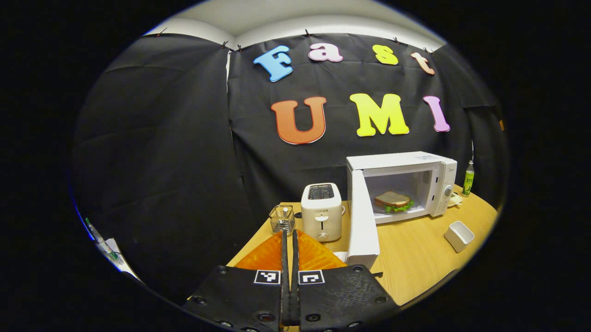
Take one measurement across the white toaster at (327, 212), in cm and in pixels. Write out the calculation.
Actual span ≈ 12.1 cm
Endpoints: (301, 214), (344, 211)
Span in the image = sqrt((344 - 301)^2 + (214 - 211)^2) = 43 px
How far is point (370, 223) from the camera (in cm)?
15.6
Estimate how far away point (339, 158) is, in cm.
74.1
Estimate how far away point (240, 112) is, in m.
0.78
